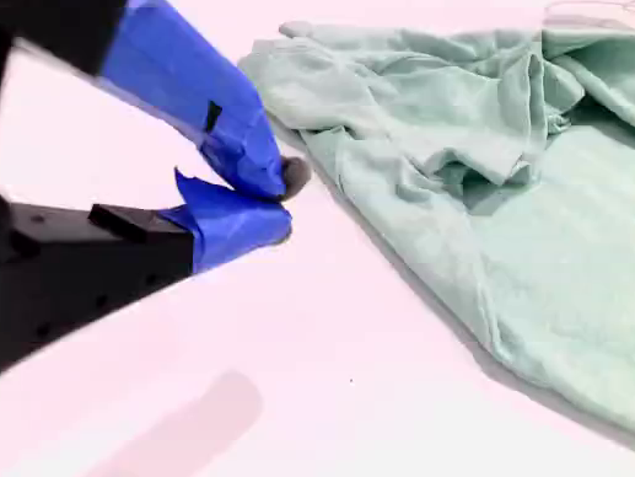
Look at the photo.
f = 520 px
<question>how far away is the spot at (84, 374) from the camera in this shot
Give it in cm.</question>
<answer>Around 15.7 centimetres.</answer>
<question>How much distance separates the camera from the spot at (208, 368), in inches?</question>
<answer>Around 6.2 inches.</answer>
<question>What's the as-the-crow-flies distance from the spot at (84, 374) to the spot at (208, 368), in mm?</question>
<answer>Around 34 millimetres.</answer>
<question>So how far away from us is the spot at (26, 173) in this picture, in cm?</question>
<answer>Around 25.0 centimetres.</answer>
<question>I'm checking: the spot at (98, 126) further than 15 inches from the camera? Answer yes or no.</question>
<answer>No.</answer>
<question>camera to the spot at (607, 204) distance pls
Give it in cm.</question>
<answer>Around 20.6 centimetres.</answer>
